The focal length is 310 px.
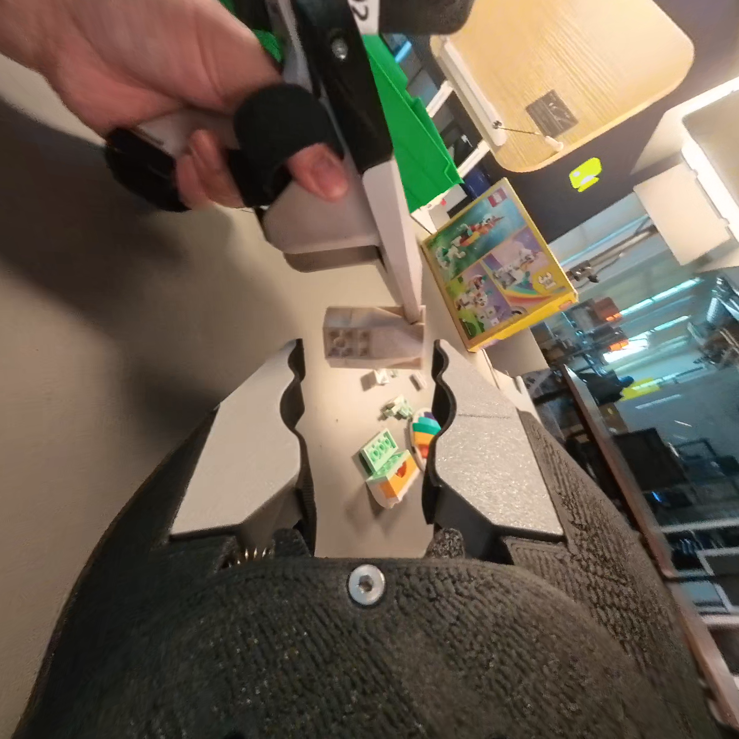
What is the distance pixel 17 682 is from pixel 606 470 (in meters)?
3.03

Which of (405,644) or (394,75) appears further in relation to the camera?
(394,75)

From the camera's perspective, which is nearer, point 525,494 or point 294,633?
point 294,633

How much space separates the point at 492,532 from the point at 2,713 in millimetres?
117

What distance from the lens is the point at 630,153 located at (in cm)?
160.6

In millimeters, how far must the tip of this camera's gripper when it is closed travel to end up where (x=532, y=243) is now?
348

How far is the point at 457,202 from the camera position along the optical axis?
73.36 inches

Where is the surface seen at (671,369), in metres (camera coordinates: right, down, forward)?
(4.819, 0.003, 4.948)

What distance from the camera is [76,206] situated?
131mm

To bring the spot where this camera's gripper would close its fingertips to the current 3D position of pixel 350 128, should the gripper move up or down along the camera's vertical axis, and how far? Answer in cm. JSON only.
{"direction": "up", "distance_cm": 7.6}

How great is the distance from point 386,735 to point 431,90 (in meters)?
2.90

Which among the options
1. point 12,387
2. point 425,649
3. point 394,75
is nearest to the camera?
point 425,649

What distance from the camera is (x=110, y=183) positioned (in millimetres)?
147

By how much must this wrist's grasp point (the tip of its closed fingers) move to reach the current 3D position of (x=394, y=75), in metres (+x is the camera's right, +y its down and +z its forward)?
(0.036, -0.399, 0.282)

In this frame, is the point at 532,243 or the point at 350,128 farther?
the point at 532,243

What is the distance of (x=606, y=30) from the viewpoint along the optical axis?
417mm

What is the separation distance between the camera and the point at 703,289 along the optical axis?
4.86 meters

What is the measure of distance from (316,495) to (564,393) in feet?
8.79

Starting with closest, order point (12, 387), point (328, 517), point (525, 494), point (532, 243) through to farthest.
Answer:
point (525, 494) → point (12, 387) → point (328, 517) → point (532, 243)

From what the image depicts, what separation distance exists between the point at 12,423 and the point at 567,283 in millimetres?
450

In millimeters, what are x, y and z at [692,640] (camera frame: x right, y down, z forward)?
(1505, 1262, 1444)

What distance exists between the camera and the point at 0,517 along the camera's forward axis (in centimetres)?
8.2

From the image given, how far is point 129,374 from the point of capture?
118 millimetres

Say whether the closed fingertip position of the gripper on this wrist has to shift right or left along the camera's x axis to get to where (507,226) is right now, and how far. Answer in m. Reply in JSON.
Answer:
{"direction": "right", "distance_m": 0.184}

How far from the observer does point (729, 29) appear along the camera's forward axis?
1.22 meters

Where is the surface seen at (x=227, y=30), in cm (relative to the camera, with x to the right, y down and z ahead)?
(-4.9, -11.7, 10.7)

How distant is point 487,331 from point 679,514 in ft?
20.66
